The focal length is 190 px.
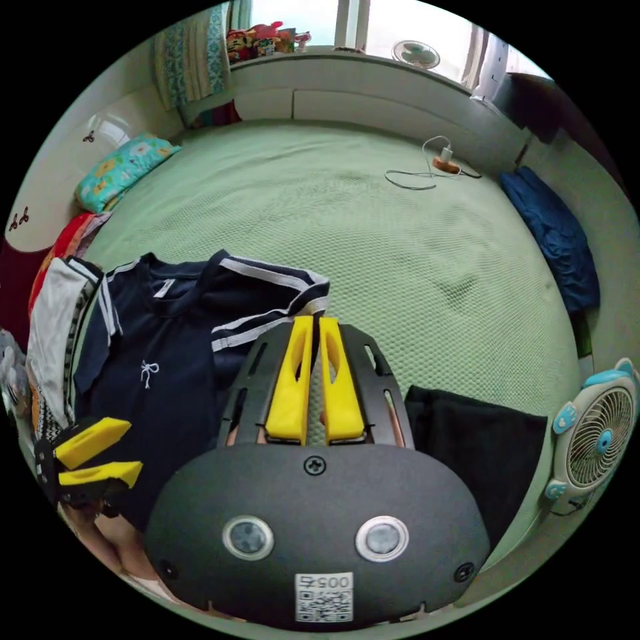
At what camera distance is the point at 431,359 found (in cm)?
19.8

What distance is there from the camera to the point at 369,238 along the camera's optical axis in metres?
0.27

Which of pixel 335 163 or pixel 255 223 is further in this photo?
pixel 335 163

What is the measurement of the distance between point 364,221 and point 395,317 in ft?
0.60

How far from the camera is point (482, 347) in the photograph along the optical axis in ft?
0.69

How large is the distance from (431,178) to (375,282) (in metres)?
0.49

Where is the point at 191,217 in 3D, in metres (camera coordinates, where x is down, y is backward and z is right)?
(-0.218, -0.289, -0.270)

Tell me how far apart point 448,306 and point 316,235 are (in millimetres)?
223

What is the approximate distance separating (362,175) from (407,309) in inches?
15.00

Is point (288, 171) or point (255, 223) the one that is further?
point (288, 171)

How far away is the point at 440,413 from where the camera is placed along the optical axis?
134 millimetres

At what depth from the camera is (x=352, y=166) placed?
391 mm

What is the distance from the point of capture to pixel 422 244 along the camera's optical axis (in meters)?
0.28

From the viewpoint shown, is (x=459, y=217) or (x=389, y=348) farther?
(x=459, y=217)

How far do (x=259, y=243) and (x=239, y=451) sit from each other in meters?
0.27

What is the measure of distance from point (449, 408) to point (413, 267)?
201 millimetres

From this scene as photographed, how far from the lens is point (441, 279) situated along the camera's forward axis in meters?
0.25

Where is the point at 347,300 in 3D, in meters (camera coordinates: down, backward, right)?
(-0.028, -0.225, 0.030)

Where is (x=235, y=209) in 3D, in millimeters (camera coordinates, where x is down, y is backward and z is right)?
(-220, -297, -167)

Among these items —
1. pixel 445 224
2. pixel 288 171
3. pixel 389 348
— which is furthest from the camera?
pixel 288 171

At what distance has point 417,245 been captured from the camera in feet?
0.90

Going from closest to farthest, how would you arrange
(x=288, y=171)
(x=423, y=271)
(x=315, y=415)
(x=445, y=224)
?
(x=315, y=415)
(x=423, y=271)
(x=445, y=224)
(x=288, y=171)

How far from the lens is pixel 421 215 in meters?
0.31
